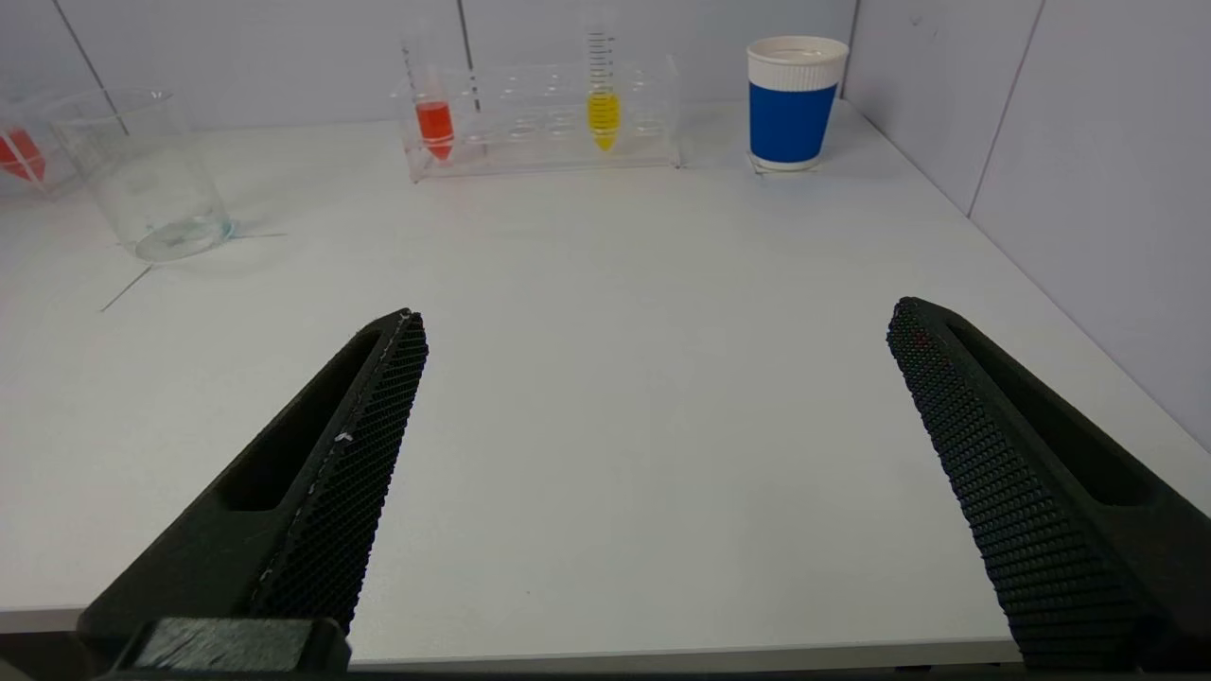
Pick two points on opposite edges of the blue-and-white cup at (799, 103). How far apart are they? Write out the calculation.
True size ≈ 6.4 cm
Endpoints: (749, 103), (832, 103)
Size in the image = 832 - 749 = 83 px
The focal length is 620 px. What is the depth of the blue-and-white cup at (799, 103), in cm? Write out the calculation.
Distance from the camera = focal length · true size / size in the image = 620 · 6.4 / 83 = 47.8 cm
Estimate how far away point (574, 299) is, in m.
0.39
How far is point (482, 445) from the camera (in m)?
0.29
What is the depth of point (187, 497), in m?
0.28
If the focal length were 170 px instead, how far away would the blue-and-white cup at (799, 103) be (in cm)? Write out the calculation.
Distance from the camera = focal length · true size / size in the image = 170 · 6.4 / 83 = 13.1 cm
